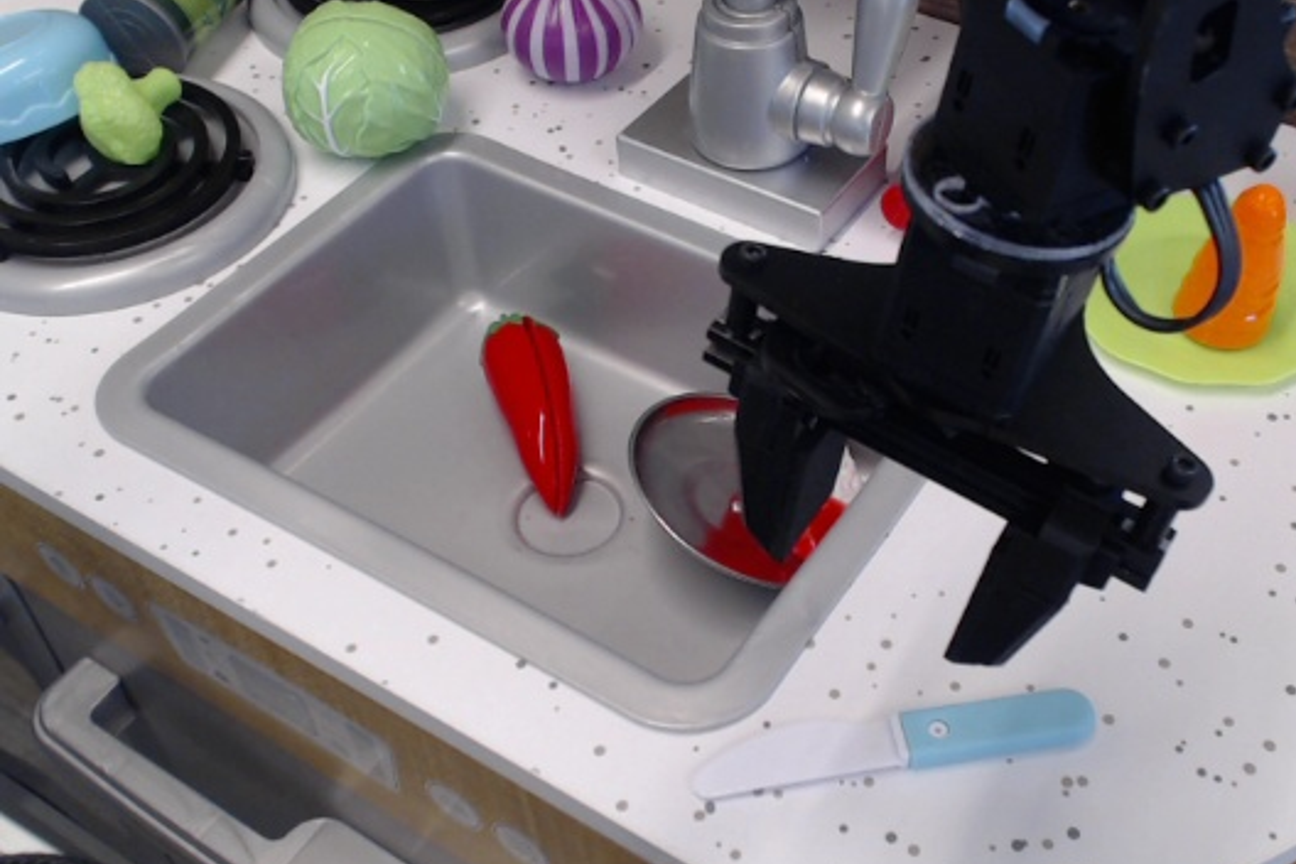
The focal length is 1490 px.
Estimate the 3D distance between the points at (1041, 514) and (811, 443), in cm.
5.5
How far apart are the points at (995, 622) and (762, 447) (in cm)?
5.9
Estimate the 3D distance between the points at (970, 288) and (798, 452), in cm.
6.6
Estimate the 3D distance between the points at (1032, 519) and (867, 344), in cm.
4.5
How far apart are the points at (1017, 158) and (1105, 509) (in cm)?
7.7
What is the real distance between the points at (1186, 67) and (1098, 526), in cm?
9.7
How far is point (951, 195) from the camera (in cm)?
24.4
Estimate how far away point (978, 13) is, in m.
0.23
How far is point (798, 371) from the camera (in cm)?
29.4
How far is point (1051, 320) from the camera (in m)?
0.26
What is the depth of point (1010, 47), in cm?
22.9
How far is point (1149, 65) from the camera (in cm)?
20.9
